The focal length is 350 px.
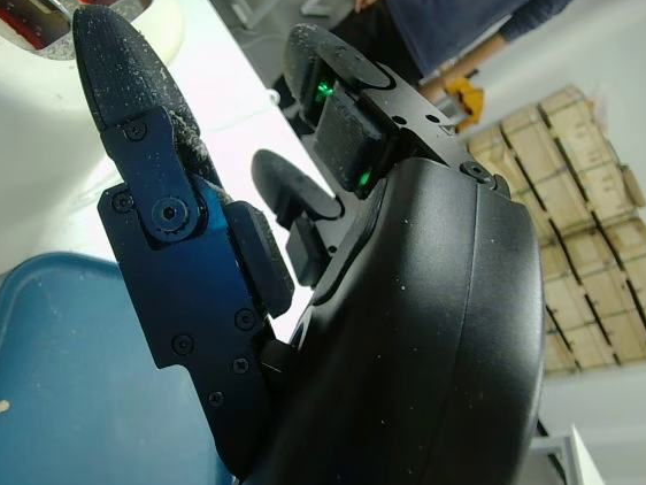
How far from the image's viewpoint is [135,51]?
0.07 meters

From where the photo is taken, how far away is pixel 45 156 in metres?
0.11

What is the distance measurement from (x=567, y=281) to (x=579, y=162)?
991 millimetres

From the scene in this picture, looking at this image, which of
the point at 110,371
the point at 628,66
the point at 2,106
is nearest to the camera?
the point at 2,106

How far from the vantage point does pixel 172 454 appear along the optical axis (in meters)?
0.23

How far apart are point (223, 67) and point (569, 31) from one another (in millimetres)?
3810

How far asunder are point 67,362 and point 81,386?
0.057ft

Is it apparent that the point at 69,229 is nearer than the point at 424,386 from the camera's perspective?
No

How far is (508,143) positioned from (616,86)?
3.088ft

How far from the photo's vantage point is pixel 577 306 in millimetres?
3058

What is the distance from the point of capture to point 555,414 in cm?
335.6

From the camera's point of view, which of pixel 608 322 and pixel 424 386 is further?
pixel 608 322

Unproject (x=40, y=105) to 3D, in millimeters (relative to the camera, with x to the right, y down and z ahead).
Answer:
(-82, -40, 93)

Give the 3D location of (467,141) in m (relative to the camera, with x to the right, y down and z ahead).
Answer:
(1.327, -0.931, 3.294)

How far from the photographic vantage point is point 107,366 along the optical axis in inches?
8.64

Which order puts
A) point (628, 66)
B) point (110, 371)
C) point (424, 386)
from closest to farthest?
point (424, 386) → point (110, 371) → point (628, 66)

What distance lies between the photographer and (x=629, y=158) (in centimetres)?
302.7

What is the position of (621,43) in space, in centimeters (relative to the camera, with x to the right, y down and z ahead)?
(249.5, -166.9, 297.6)

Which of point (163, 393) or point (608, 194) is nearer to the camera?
point (163, 393)

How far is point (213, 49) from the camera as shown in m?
0.46

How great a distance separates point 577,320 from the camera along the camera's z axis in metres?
3.10

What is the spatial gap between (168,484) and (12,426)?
0.10m

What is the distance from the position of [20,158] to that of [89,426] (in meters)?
0.17
